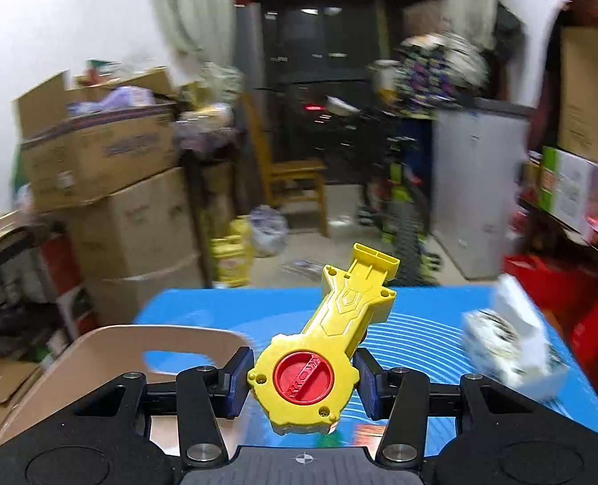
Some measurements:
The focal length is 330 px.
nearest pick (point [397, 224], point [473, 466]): point [473, 466]
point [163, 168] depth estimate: 105.8 cm
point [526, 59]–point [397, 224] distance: 154.0 cm
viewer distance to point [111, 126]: 78.4 cm
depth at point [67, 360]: 25.8 cm
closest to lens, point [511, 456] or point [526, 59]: point [511, 456]
